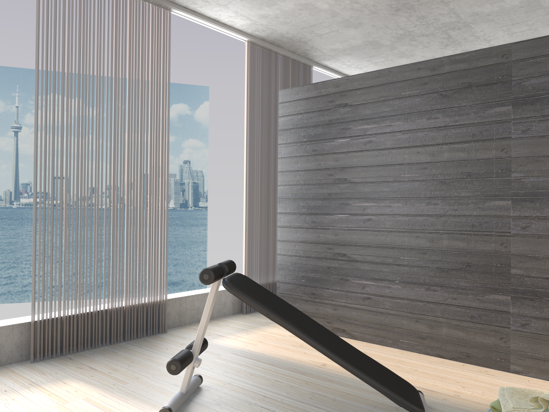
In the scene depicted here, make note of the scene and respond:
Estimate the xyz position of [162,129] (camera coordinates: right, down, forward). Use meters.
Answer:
(-0.93, -0.64, 3.96)

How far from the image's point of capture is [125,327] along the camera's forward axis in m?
3.71

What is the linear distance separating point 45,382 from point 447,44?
4652 mm

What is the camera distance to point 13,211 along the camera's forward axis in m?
29.6

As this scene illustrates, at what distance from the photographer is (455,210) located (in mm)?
3319

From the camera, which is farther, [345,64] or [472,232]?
[345,64]

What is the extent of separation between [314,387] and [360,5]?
3.04 metres

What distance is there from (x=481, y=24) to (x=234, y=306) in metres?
3.53

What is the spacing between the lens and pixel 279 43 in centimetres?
492

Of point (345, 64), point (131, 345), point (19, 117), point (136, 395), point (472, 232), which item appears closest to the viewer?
point (136, 395)

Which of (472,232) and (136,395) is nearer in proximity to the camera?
(136,395)

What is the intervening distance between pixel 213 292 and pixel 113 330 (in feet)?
5.18

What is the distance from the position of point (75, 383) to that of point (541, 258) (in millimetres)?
2936

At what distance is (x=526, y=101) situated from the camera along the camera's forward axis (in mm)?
3036

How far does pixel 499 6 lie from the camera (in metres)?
3.98

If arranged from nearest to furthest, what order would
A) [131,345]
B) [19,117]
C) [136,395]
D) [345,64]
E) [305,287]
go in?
[136,395]
[131,345]
[305,287]
[345,64]
[19,117]

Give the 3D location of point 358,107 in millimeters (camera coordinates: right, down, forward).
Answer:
(677, -798, 3835)

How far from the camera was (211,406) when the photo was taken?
2503mm

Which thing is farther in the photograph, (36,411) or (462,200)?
(462,200)

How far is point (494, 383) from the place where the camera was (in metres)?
2.88

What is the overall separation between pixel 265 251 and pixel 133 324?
5.27ft

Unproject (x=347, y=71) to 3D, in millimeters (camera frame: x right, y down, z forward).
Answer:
(901, -1665, 5894)

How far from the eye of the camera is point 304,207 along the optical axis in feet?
13.7
